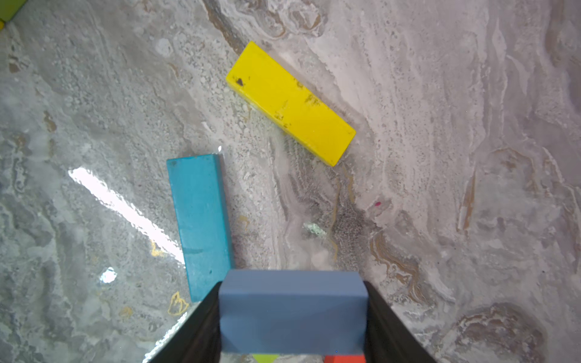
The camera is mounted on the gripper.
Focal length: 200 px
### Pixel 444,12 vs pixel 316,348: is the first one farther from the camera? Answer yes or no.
yes

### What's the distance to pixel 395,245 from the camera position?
about 17.2 cm

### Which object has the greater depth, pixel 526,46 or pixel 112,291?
pixel 526,46

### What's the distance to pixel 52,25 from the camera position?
about 12.3 cm

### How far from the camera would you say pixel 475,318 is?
about 19.2 cm

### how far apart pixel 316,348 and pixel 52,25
about 22.0 cm

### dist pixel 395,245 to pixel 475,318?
about 11.3 cm

